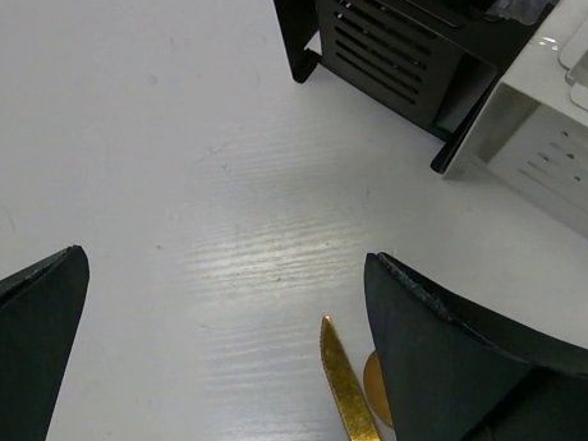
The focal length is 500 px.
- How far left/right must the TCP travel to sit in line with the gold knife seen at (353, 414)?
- Right: 2.6 inches.
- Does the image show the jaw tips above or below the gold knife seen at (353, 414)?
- Above.
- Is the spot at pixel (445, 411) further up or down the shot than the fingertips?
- Down.
